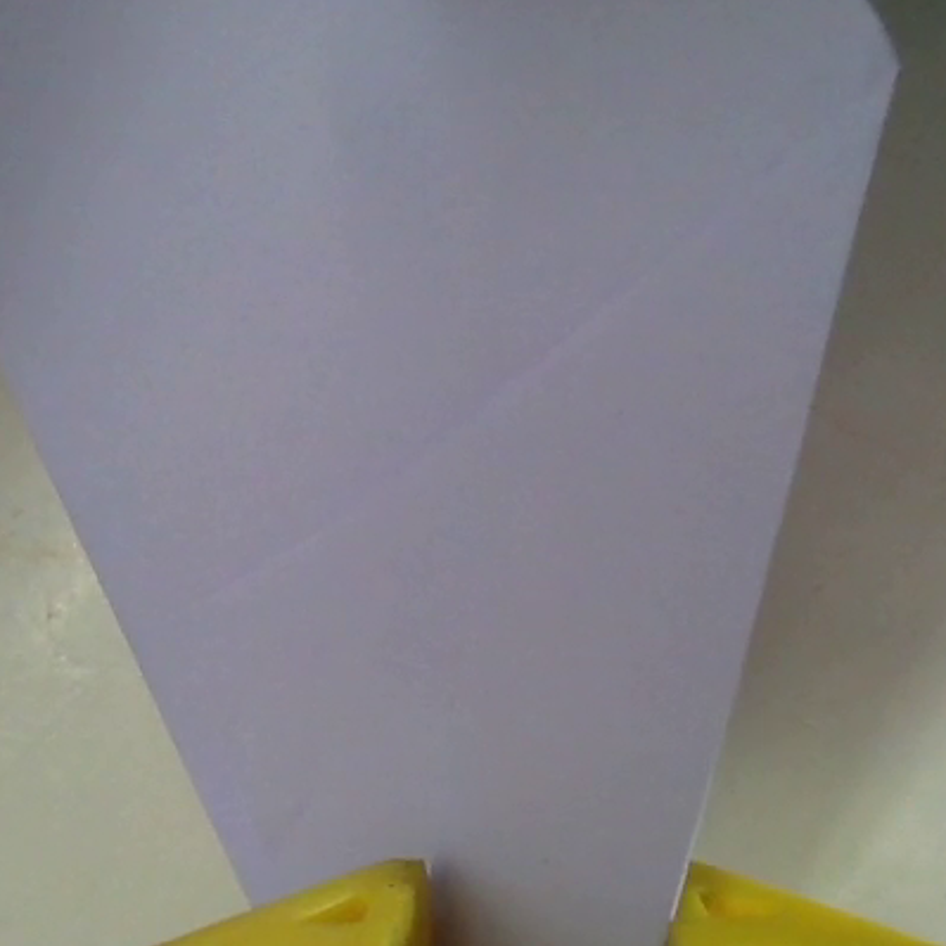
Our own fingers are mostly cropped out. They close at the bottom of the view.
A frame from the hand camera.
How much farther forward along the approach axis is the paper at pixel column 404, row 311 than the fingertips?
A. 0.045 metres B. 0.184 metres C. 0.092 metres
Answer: A.
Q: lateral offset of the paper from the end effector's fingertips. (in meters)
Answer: 0.016 metres to the left
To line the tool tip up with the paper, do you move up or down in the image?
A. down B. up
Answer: B.
